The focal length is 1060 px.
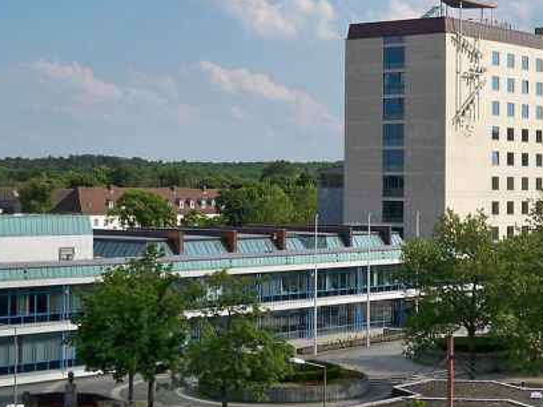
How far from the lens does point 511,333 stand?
6569 cm

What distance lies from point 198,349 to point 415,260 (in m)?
25.0

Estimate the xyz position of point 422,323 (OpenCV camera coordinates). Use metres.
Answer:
(10.13, 8.10, 72.19)

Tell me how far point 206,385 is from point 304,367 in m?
14.5

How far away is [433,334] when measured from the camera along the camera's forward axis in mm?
72102

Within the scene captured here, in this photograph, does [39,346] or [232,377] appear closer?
[232,377]

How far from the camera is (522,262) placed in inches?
2903

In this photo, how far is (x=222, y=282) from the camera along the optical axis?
5847 cm

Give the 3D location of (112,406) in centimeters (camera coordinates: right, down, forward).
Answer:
(-928, 1185, 6164)

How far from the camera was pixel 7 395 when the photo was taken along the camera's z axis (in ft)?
216

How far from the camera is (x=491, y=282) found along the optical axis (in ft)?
240

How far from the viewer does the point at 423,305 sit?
72.6m

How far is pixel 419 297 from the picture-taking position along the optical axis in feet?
242

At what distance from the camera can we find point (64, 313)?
7216cm

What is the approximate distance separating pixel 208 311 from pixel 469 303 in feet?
74.7

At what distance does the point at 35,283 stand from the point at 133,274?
12109 mm

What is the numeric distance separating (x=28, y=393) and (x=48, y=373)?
5.89 meters

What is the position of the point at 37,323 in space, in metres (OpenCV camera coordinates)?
(-15.64, 8.07, 70.45)

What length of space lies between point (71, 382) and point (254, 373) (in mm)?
13377

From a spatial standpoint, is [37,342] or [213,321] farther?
[37,342]

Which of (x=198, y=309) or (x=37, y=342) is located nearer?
(x=198, y=309)
